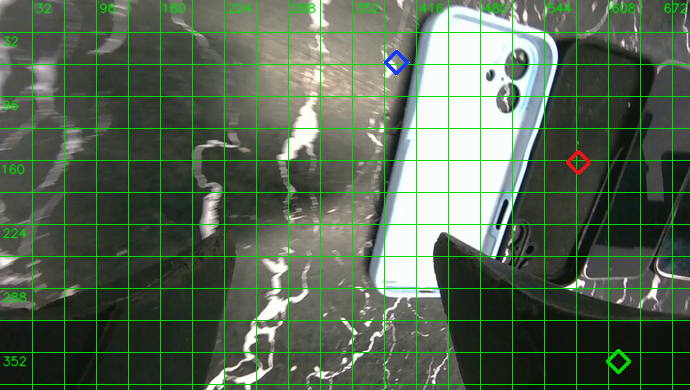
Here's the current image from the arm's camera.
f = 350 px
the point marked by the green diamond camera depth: 5 cm.
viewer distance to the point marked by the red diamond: 22 cm.
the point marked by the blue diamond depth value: 17 cm.
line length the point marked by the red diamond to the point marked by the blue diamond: 14 cm.
